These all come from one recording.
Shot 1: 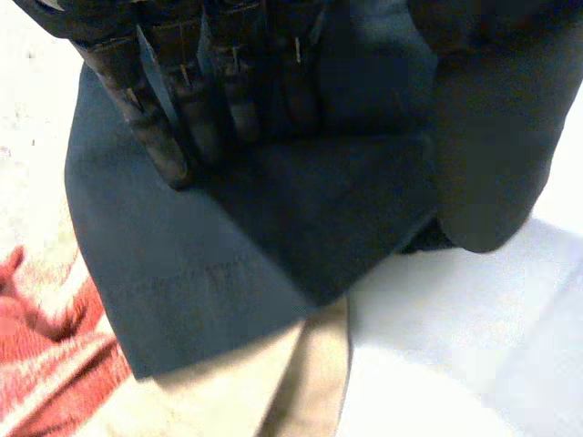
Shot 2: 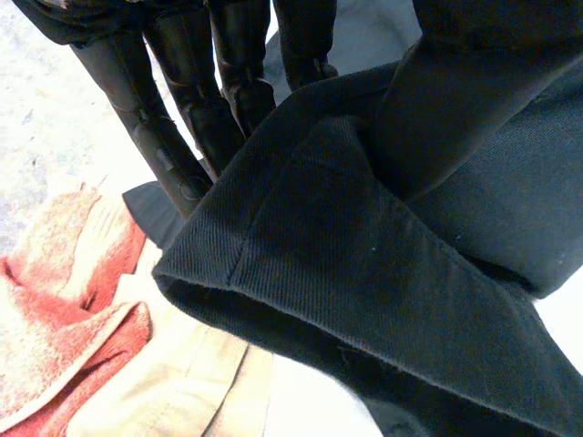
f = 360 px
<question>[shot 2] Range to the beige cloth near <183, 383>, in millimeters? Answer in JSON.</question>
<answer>{"result_mm": 233}</answer>
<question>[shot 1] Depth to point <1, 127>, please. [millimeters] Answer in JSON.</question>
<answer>{"result_mm": 460}</answer>
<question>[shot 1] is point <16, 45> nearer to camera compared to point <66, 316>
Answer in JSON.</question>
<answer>{"result": false}</answer>
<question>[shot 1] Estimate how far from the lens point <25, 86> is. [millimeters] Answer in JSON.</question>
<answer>{"result_mm": 457}</answer>
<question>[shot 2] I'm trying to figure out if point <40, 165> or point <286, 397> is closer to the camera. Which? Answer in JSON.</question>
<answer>{"result": "point <286, 397>"}</answer>
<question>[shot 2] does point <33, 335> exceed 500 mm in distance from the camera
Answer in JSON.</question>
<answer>{"result": false}</answer>
